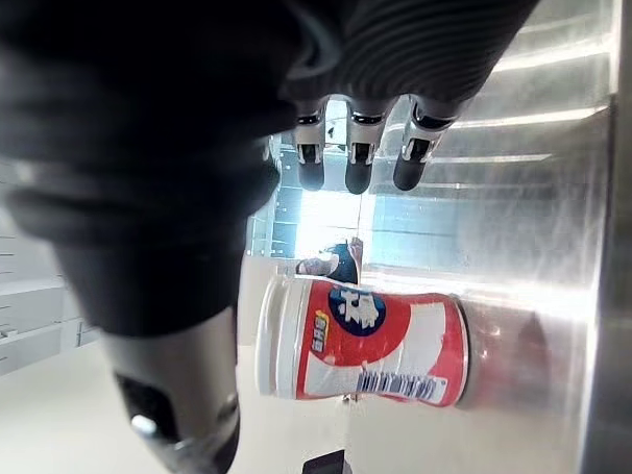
- Locate a jar with one point.
- (364,337)
- Let me check the distance from the surface at (94,259) to the surface at (409,179). (Unit: mm)
- about 149 millimeters
- What distance separates the surface at (468,368) from the camera (mm)?
- about 163 millimeters
